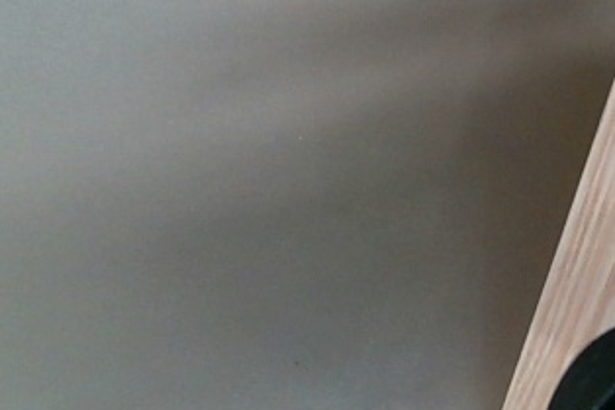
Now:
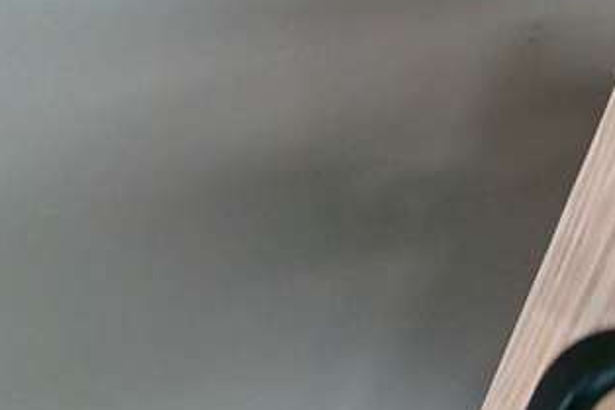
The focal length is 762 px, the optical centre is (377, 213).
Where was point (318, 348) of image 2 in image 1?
[130, 334]
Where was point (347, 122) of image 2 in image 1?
[110, 69]
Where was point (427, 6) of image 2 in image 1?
out of view
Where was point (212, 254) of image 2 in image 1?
out of view
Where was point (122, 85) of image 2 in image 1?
out of view
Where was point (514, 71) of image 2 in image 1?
out of view
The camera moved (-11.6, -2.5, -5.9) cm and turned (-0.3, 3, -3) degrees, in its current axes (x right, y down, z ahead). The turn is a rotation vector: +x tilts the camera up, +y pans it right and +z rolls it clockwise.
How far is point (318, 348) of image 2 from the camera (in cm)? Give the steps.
Match in image 1: (130, 334)
Lens distortion: small
Without the rotation = (130, 334) rotated by (0.3, -3, 3) degrees = (79, 318)
Disparity in x = 79 - 318 = -239 px
Pixels from centre = 79 - 377 = -298 px
Depth = (focal length · move right - pixels from centre · move ahead) / disparity = (762 · (-11.6) - (-298) · (-5.9)) / (-239) = (-8839.2 - 1758.2) / (-239) = -10597.4 / (-239) = 44.3 cm
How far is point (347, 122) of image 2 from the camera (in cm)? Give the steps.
Match in image 1: (110, 69)
Lens distortion: small
Without the rotation = (110, 69) rotated by (0.3, -3, 3) degrees = (72, 47)
Disparity in x = 72 - 347 = -275 px
Pixels from centre = 72 - 377 = -305 px
Depth = (focal length · move right - pixels from centre · move ahead) / disparity = (762 · (-11.6) - (-305) · (-5.9)) / (-275) = (-8839.2 - 1799.5) / (-275) = -10638.7 / (-275) = 38.7 cm
